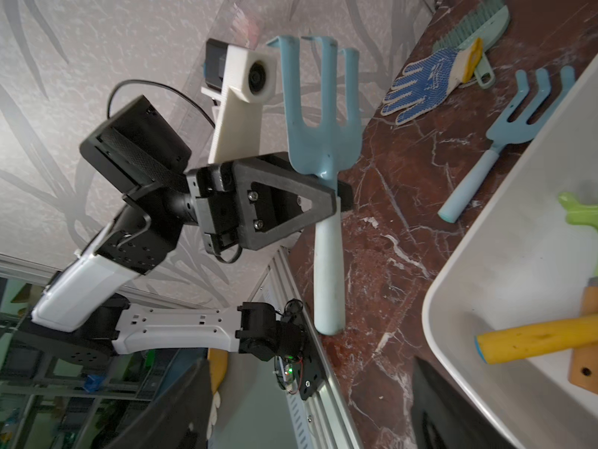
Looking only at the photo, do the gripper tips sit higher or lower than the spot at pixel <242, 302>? Lower.
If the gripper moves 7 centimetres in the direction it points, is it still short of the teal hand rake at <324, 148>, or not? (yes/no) Yes.
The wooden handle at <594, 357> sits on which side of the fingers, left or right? Right.
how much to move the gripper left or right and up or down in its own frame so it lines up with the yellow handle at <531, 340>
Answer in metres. 0.191 metres to the right, 0.090 metres down.
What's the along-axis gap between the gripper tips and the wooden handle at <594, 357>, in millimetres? 78 millimetres.
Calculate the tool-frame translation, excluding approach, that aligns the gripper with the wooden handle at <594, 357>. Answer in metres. 0.231 metres to the right, 0.092 metres down.
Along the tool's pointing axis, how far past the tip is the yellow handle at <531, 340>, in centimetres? 9.1 centimetres.
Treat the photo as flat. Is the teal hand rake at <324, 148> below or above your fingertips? Above.
